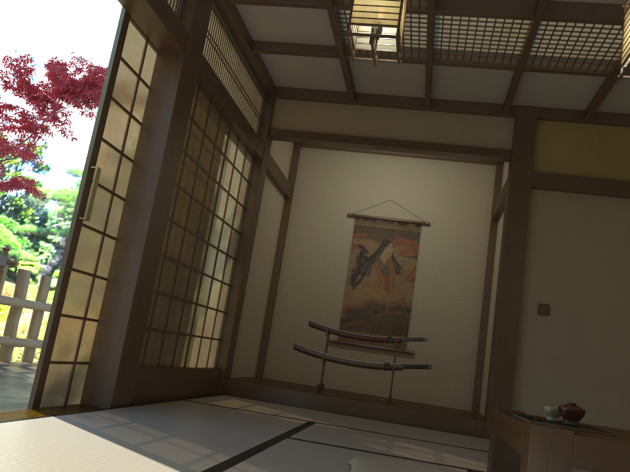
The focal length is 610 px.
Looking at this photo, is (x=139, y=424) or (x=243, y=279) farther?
(x=243, y=279)

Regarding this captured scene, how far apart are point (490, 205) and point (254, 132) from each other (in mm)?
2925

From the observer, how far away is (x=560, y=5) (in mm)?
4080

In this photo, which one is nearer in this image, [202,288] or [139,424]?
[139,424]

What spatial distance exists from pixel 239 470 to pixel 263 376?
15.3ft

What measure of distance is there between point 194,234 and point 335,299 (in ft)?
8.68

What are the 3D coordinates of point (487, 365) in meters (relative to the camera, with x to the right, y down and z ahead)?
(1.75, 1.31, 6.15)

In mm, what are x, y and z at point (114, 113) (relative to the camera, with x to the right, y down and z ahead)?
(-1162, -714, 3570)

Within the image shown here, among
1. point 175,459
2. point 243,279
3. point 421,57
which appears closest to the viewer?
point 175,459

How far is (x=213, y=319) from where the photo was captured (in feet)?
17.5

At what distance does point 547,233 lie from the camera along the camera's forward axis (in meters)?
5.39

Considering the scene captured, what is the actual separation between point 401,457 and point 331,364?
141 inches

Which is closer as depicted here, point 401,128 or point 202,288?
point 202,288

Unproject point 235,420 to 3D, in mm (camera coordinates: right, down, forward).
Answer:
(-490, 1138, 3775)

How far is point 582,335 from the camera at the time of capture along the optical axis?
516 centimetres

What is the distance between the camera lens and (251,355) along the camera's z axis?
6.59m

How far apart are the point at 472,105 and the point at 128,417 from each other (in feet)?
13.4

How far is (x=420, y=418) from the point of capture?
5.17 metres

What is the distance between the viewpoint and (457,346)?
6611mm

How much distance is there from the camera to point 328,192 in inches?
284

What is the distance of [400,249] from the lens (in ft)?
22.7

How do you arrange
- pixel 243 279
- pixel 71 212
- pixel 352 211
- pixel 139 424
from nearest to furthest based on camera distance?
pixel 139 424 < pixel 243 279 < pixel 352 211 < pixel 71 212

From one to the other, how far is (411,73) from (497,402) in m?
2.92
